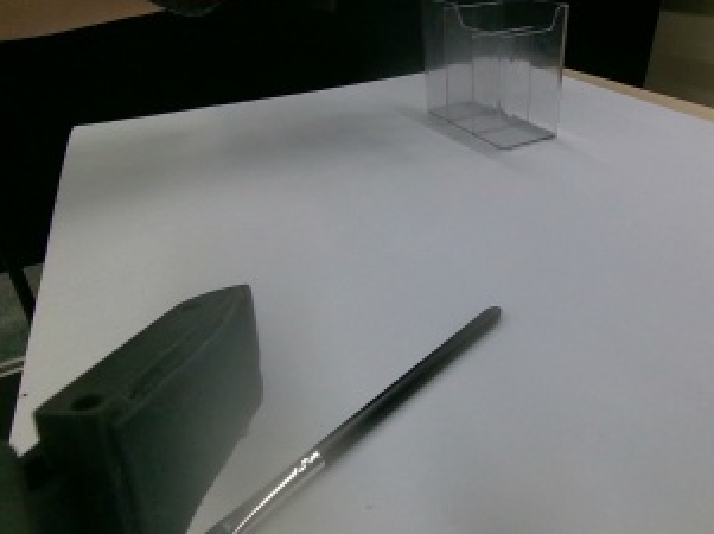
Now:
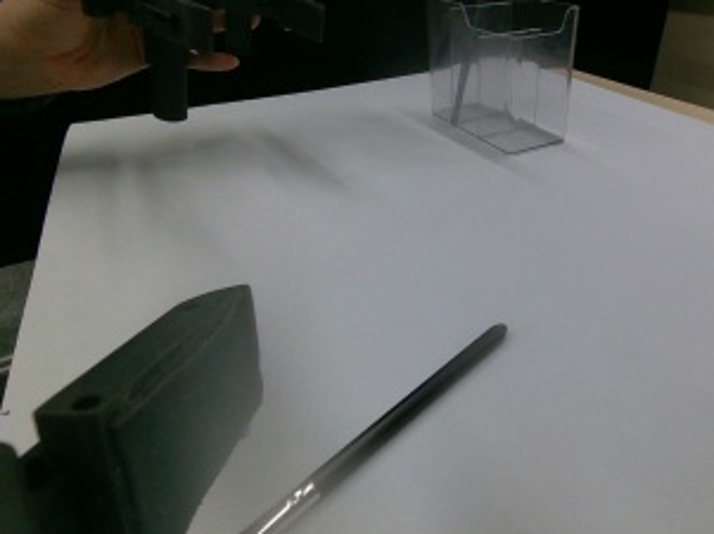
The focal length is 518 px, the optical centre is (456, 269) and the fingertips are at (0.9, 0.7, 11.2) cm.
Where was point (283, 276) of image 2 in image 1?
[281, 272]
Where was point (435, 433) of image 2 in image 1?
[431, 408]
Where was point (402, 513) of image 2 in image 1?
[400, 480]
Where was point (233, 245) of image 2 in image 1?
[232, 244]
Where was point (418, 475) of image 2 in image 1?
[415, 446]
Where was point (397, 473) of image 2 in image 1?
[396, 444]
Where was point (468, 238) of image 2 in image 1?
[463, 229]
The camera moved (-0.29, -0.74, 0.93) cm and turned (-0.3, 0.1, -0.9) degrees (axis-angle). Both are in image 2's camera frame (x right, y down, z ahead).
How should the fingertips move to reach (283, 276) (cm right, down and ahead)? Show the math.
Same point in image 1: (281, 272)
Lens distortion: small, but there's too little parallax to triangulate reliably
Depth ≈ 26.8 cm
Right of the camera = (x − centre x) × depth / focal length = (283 − 456) × 26.8 / 518 = -9.0 cm
Down from the camera = (y − centre y) × depth / focal length = (276 − 269) × 26.8 / 518 = 0.4 cm
From the fingertips = (right, down, depth) − fingertips = (-9.0, 0.4, 26.8) − (0.9, 0.7, 11.2) = (-9.9, -0.3, 15.6) cm
Would closing now pinch that exact spot? no
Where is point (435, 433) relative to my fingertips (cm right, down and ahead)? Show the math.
Same point in image 1: (431, 408)
Lens distortion: small
Corrected for the turn = (431, 408) rotated by (0.3, -0.1, 0.9) degrees = (428, 405)
Shift in y = 405 − 433 = -28 px
Pixels from centre = 405 − 269 = 136 px
Depth = (focal length × move down − pixels from centre × move ahead) / shift = (518 × (-0.74) − 136 × 0.93) / (-28) = (-383.32 − 126.48) / (-28) = -509.8 / (-28) = 18.2 cm
Right of the camera = (x − centre x) × depth / focal length = (435 − 456) × 18.2 / 518 = -0.7 cm
Down from the camera = (y − centre y) × depth / focal length = (433 − 269) × 18.2 / 518 = 5.8 cm
From the fingertips = (right, down, depth) − fingertips = (-0.7, 5.8, 18.2) − (0.9, 0.7, 11.2) = (-1.6, 5.1, 7.0) cm
Would closing now pinch that exact spot? no
